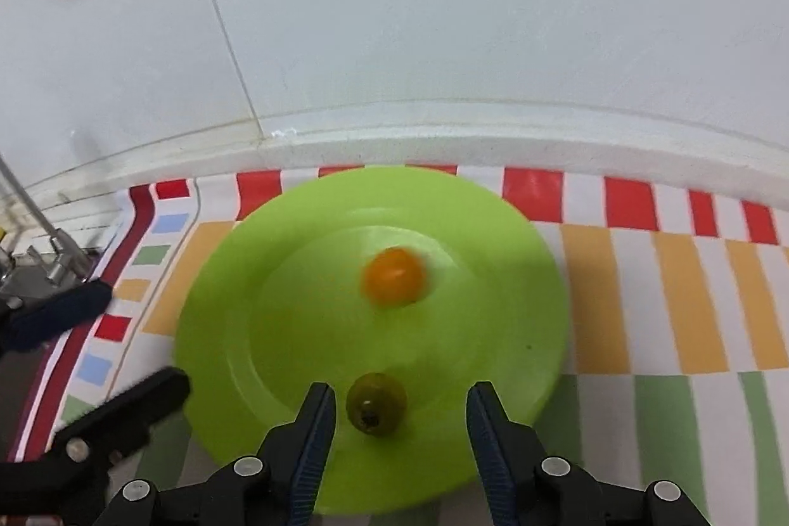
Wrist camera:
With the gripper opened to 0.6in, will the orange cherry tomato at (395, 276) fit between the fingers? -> nope
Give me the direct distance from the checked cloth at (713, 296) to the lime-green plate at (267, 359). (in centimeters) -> around 27.9cm
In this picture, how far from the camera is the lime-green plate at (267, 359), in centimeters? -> around 20.4cm
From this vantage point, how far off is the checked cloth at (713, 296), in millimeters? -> around 194mm
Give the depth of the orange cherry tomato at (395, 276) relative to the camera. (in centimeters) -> around 20.6cm
